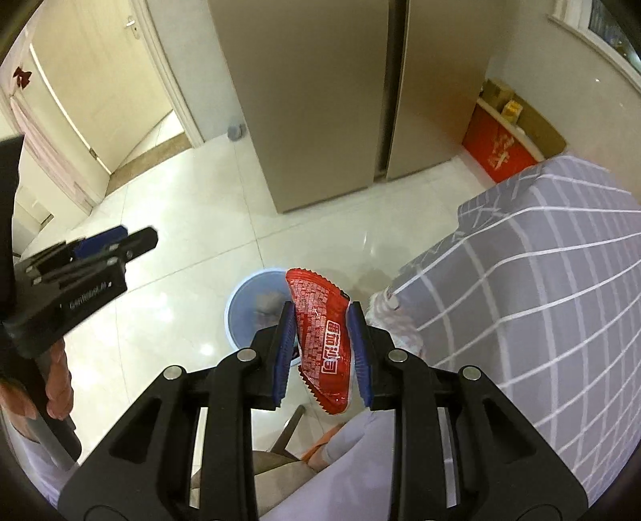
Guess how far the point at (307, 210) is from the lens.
approx. 982 mm
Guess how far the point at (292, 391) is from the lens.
approx. 676 mm
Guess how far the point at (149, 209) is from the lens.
approx. 1052 mm
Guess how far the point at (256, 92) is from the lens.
approx. 502 mm
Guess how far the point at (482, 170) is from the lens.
approx. 1048 mm
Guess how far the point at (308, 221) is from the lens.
approx. 959 mm
